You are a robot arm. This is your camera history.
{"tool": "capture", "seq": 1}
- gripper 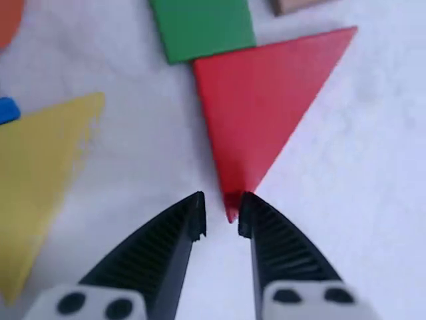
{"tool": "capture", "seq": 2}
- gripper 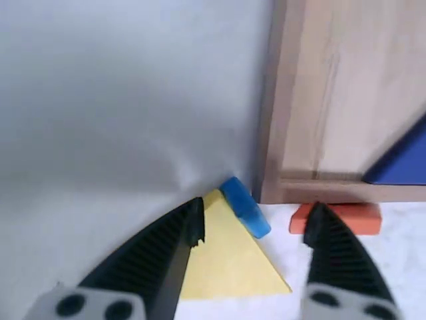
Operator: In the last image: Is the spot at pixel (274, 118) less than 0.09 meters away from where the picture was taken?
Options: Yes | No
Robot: No
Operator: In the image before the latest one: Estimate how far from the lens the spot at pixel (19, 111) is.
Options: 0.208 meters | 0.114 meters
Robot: 0.114 meters
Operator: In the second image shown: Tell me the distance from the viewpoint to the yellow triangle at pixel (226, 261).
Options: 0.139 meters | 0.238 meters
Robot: 0.139 meters
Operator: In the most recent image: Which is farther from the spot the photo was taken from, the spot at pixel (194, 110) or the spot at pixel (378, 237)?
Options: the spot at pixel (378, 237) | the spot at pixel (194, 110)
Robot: the spot at pixel (378, 237)
